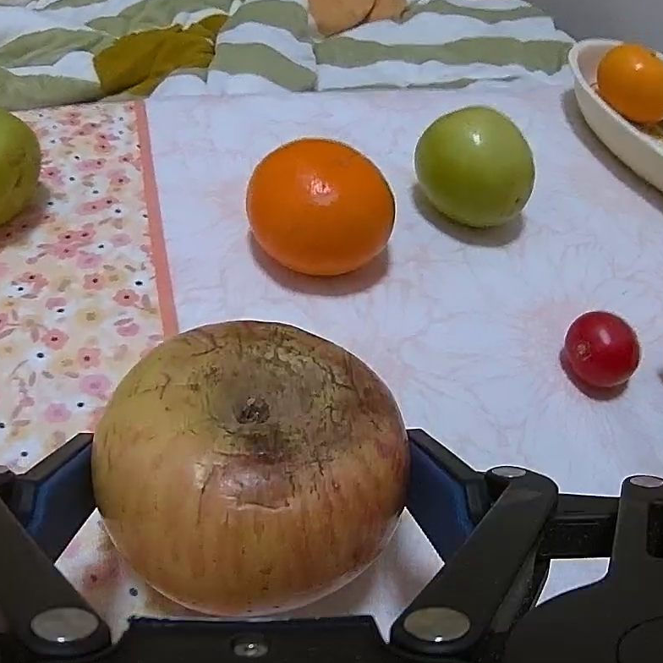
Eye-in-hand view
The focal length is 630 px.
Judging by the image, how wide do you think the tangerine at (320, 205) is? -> 5.7 cm
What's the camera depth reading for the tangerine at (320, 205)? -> Looks like 22.8 cm.
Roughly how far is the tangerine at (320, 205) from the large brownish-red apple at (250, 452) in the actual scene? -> Somewhere around 13.1 cm.
